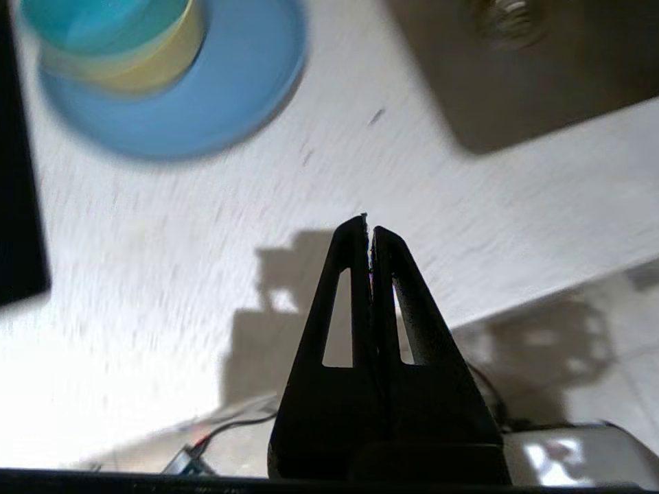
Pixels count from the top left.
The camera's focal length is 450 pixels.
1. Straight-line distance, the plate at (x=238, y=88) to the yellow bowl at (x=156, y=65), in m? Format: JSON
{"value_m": 0.061}
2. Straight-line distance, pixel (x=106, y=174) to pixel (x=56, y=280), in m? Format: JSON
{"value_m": 0.083}
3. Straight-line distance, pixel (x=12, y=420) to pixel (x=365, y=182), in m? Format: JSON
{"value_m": 0.276}
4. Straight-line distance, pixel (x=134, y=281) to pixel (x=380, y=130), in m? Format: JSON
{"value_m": 0.203}
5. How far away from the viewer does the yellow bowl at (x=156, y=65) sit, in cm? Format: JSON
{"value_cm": 30.4}
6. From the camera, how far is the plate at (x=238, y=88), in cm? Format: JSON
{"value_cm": 34.1}
